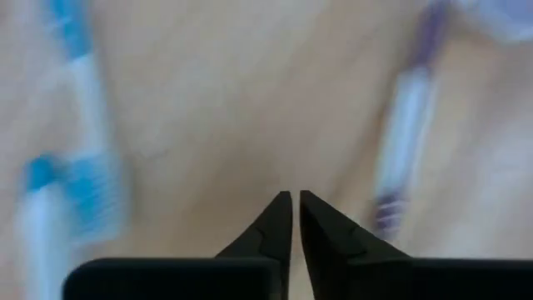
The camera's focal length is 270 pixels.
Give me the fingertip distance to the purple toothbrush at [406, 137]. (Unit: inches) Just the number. 2.4
